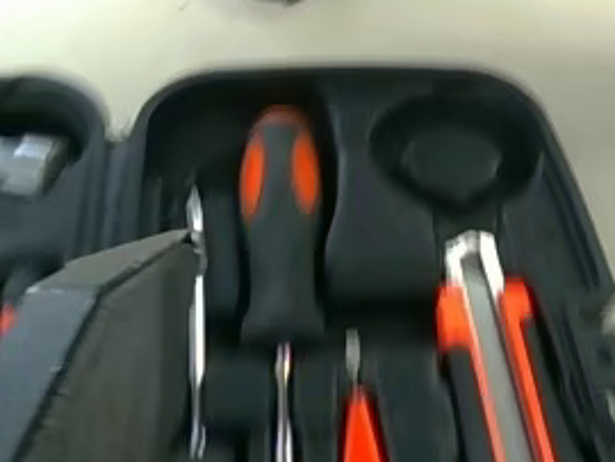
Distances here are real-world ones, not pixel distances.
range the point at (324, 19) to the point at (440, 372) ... 5.8 in
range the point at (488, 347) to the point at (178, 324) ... 5.9 in
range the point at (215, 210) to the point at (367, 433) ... 3.2 in
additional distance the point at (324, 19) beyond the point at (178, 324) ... 8.8 in
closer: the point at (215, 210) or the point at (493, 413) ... The point at (493, 413)
